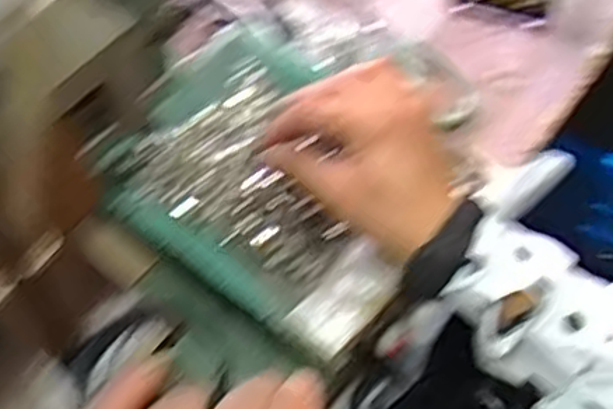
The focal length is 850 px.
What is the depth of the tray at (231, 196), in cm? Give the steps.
Edge pixels: (151, 104), (396, 289)
Physical span ≈ 17.9 cm
Apparent span = √((396 − 151)² + (289 − 104)²) = 307 px
Distance = focal length × physical span ÷ apparent span = 850 × 17.9 ÷ 307 = 49.6 cm
